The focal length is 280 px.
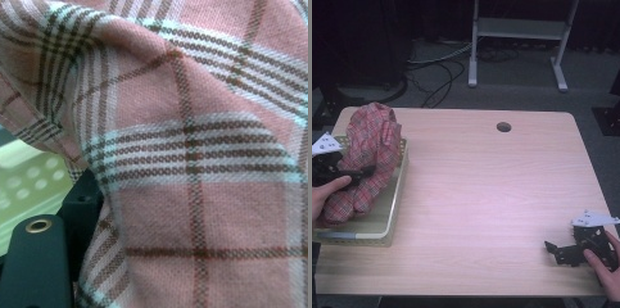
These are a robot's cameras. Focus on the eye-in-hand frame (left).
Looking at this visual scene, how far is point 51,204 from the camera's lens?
242 millimetres

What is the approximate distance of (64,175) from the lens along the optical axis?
235 millimetres

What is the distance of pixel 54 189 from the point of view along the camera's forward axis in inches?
9.33

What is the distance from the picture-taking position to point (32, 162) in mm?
214

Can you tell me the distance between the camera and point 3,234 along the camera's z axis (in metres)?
0.224

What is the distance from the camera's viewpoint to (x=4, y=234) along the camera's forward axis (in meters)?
0.224
